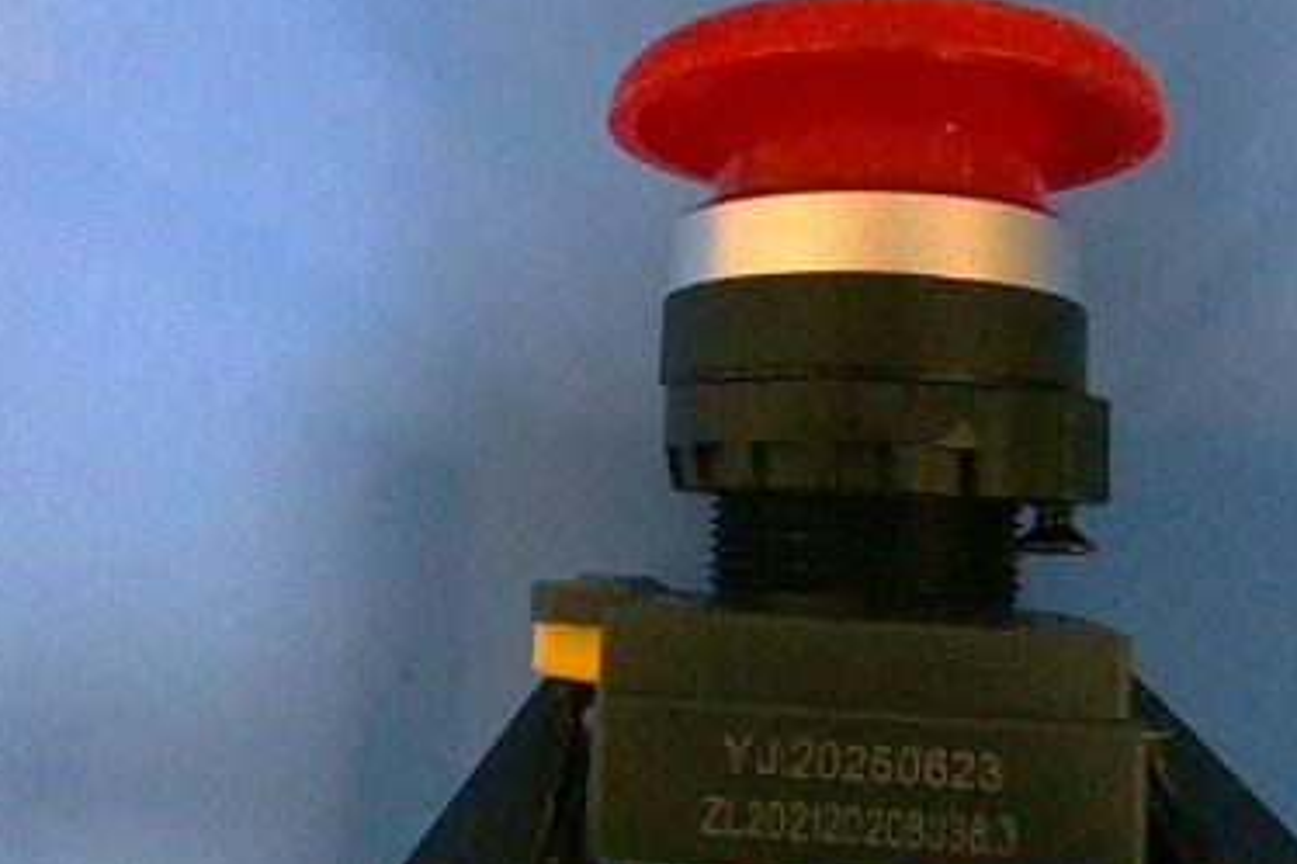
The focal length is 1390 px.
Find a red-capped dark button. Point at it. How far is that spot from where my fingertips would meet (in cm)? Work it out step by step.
Where the fingertips would meet: pixel (817, 669), depth ≈ 10.2 cm
Red-capped dark button: pixel (861, 88), depth ≈ 8.4 cm
Ahead = object depth - fingertip depth = 8.4 - 10.2 = -1.8 cm
Right of the fingertips ≈ 0.1 cm
Down from the fingertips ≈ -3.9 cm
Total distance = sqrt(ahead^2 + right^2 + down^2) = sqrt((-1.8)^2 + 0.1^2 + (-3.9)^2) = 4.3 cm
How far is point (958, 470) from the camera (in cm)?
8.2
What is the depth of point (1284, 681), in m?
0.109
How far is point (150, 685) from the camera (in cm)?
12.1
